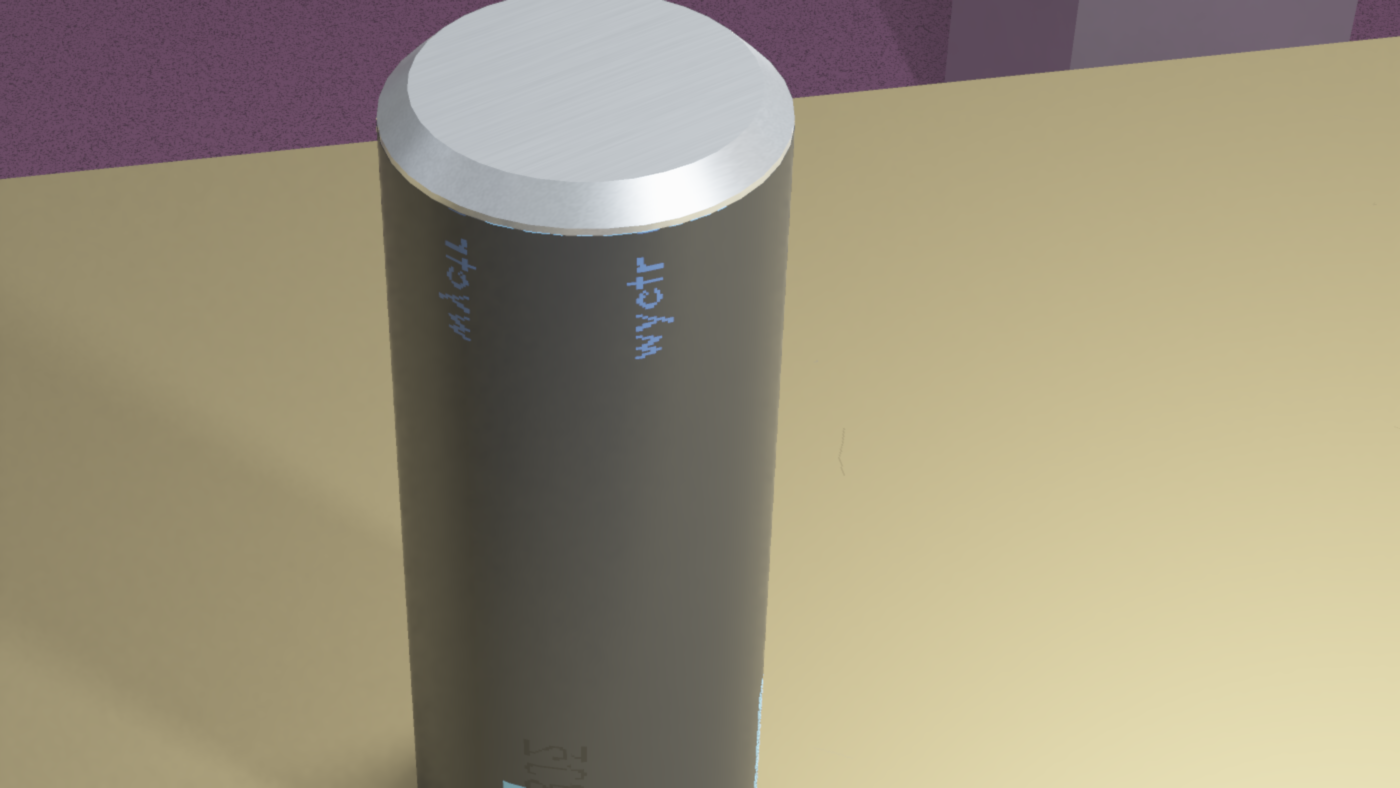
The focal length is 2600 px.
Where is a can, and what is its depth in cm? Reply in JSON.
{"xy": [586, 390], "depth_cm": 32.6}
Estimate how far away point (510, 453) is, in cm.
33.5
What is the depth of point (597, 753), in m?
0.367
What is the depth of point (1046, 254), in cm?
53.2
